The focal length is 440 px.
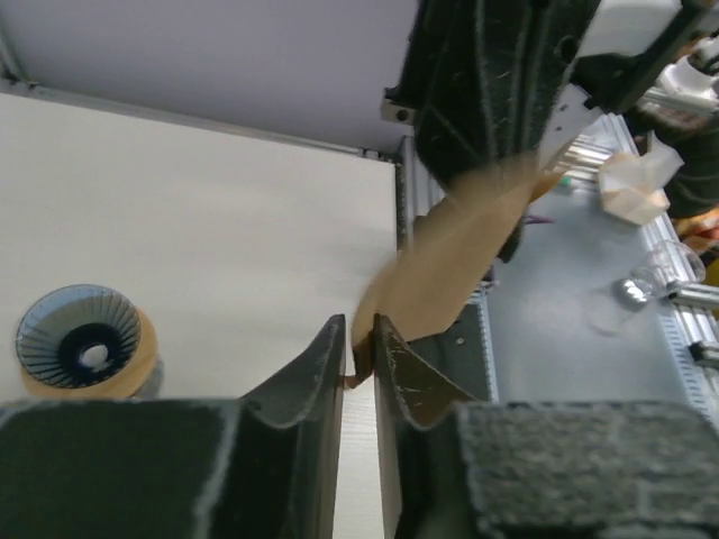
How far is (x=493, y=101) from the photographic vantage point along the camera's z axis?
161 millimetres

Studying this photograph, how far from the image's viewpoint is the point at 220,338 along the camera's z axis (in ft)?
1.90

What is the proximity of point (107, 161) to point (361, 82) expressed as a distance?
0.45m

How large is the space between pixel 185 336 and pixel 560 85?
0.53m

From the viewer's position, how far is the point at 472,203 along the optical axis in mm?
163

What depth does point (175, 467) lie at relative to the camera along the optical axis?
3.1 cm

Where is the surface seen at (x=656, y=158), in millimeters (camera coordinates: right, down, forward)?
(568, -221, 842)

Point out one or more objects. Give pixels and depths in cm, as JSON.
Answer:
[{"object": "filter", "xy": [448, 264], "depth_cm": 16.3}, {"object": "dripper", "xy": [81, 340], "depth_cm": 44.3}]

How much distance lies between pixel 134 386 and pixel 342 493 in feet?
0.86

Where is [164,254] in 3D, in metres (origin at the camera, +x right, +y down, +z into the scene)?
(-0.286, -0.027, 0.629)

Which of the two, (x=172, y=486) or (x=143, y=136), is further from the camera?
(x=143, y=136)

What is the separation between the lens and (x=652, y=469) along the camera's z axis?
3.1 cm

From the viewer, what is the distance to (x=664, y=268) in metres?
0.82

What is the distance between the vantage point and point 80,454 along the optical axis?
3.2 centimetres

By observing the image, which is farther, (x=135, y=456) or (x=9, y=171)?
(x=9, y=171)

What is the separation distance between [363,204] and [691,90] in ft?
3.64

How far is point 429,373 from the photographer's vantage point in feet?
0.31
